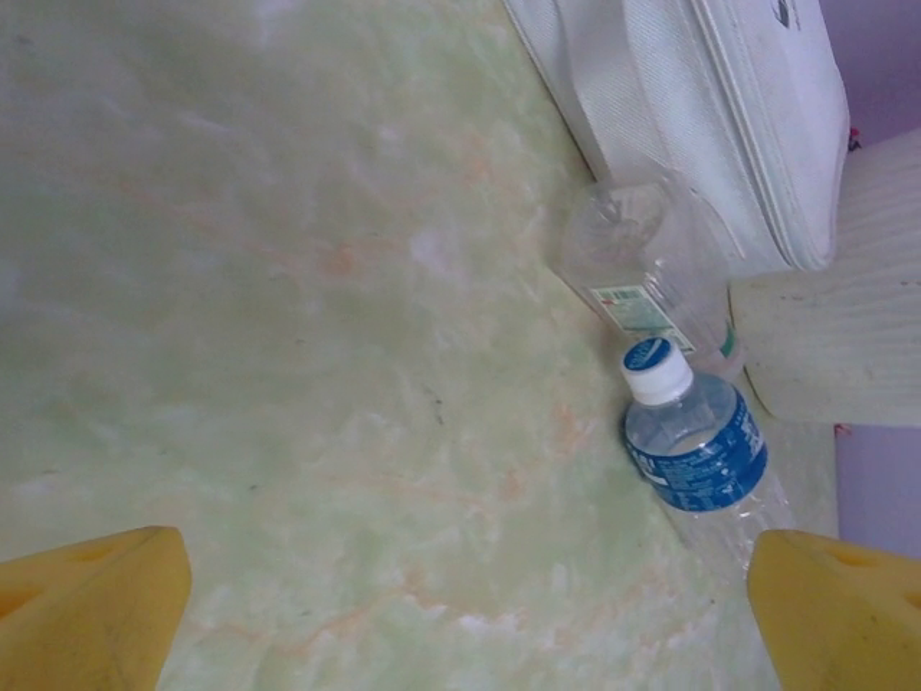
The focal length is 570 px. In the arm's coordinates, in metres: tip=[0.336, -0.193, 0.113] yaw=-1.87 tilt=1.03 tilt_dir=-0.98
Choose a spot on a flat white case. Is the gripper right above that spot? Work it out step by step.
Flat white case: at (705, 115)
Spot straight below the gripper: (223, 497)
Error right in the image ≈ 0.178 m
Error up in the image ≈ 0.175 m
Image right, in the arm's axes = (cos(yaw), sin(yaw)) = (cos(-1.87), sin(-1.87)) = (-0.295, -0.956)
Image up, in the arm's axes = (-sin(yaw), cos(yaw)) = (0.956, -0.295)
Move = error right × image right + error up × image up = 0.178 × (-0.295, -0.956) + 0.175 × (0.956, -0.295) = (0.115, -0.222) m
New position = tip + move = (0.336, -0.193) + (0.115, -0.222) = (0.451, -0.415) m
Distance to move = √(0.115² + (-0.222)²) = 0.250 m
Lined up (within 0.02 m)? 0.250 ≥ 0.02, so no
